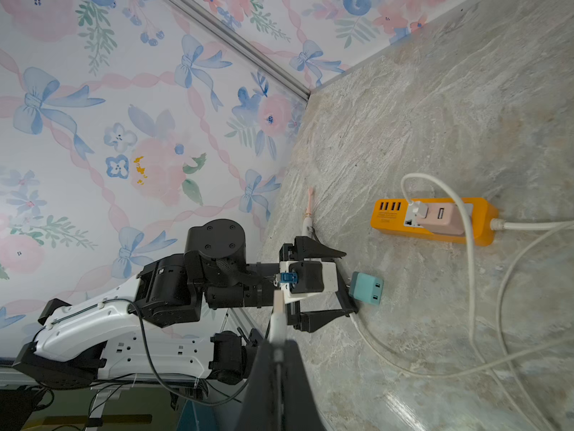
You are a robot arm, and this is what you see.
- the point at x=225, y=137 camera distance (m): 0.790
- the point at x=137, y=31 camera depth (m): 0.649
- the point at x=4, y=374 depth beyond the point at x=504, y=57 (m): 0.209
- camera-to-point at x=73, y=138 distance (m): 0.593
- proximity winner the point at x=117, y=49 vs the point at x=271, y=173: point at x=117, y=49
- spatial distance the point at x=73, y=138 to the point at x=4, y=374 (m): 0.556
